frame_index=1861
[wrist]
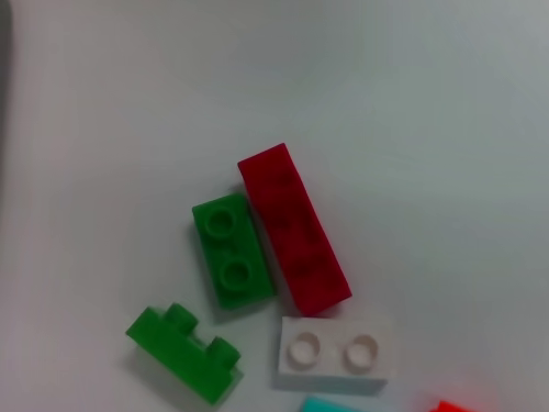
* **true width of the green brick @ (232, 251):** 1.6 cm.
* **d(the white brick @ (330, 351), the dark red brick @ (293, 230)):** 3.5 cm.
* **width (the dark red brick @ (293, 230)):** 1.4 cm.
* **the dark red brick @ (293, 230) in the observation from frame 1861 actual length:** 4.8 cm.
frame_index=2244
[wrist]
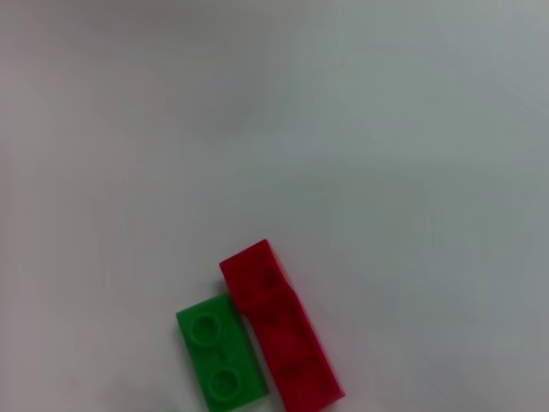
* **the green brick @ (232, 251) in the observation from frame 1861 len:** 3.0 cm.
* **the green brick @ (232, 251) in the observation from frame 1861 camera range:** 18.5 cm.
